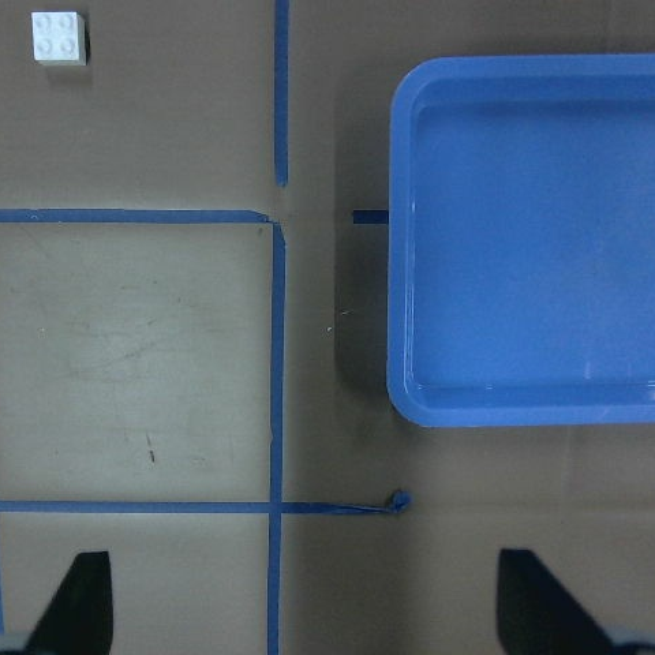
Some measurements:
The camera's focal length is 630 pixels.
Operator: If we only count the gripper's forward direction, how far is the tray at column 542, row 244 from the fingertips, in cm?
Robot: 34.2
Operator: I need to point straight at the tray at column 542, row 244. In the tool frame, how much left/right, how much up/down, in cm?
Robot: right by 20.4 and up by 8.5
